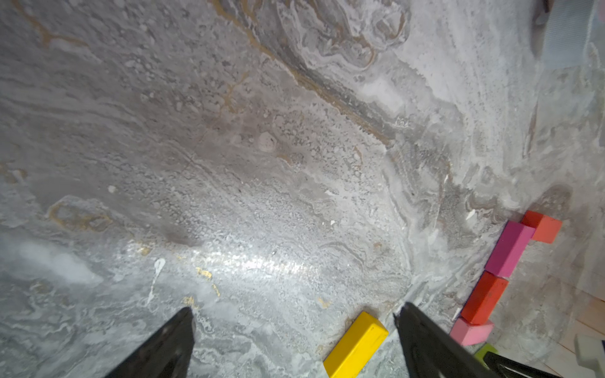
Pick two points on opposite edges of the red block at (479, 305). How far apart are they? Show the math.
Actual span ≈ 6.1 cm
Edges: (470, 323), (496, 276)
Span in the image = sqrt((496 - 470)^2 + (323 - 276)^2) = 54 px
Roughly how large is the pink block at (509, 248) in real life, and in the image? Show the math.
Actual span ≈ 6.0 cm
Edges: (496, 275), (522, 224)
Span in the image = sqrt((522 - 496)^2 + (275 - 224)^2) = 57 px
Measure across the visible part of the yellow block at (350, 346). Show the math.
Actual span ≈ 3.1 cm
Edges: (341, 339), (368, 360)
Span in the image = sqrt((368 - 341)^2 + (360 - 339)^2) = 34 px
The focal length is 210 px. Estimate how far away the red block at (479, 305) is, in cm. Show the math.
Depth = focal length * actual span / span in the image = 210 * 6.1 / 54 = 23.7 cm
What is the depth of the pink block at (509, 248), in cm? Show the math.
Depth = focal length * actual span / span in the image = 210 * 6.0 / 57 = 22.1 cm
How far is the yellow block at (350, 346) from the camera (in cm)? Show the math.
Depth = focal length * actual span / span in the image = 210 * 3.1 / 34 = 19.1 cm
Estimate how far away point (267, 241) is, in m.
0.135
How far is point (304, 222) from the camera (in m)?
0.142
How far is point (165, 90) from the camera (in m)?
0.095
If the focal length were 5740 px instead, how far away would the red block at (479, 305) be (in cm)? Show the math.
Depth = focal length * actual span / span in the image = 5740 * 6.1 / 54 = 648.4 cm
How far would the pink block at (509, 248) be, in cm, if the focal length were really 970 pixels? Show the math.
Depth = focal length * actual span / span in the image = 970 * 6.0 / 57 = 102.1 cm
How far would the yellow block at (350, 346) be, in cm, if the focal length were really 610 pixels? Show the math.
Depth = focal length * actual span / span in the image = 610 * 3.1 / 34 = 55.6 cm
